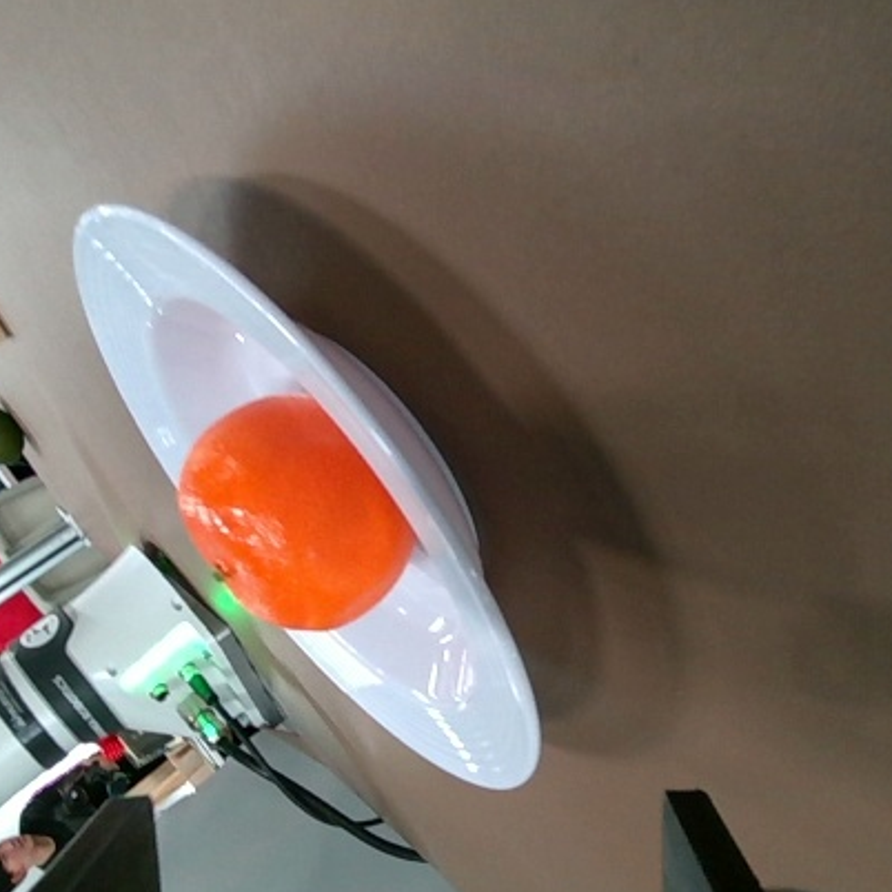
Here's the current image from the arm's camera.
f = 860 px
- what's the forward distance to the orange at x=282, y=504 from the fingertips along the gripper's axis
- approx. 8.0 cm
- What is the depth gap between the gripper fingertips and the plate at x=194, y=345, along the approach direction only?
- approx. 13.3 cm
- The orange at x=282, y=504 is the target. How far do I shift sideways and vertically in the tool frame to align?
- left 4.0 cm, up 4.7 cm
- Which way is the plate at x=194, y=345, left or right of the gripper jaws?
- left
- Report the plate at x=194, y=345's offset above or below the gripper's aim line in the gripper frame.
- up 9.4 cm
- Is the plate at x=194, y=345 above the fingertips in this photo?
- yes
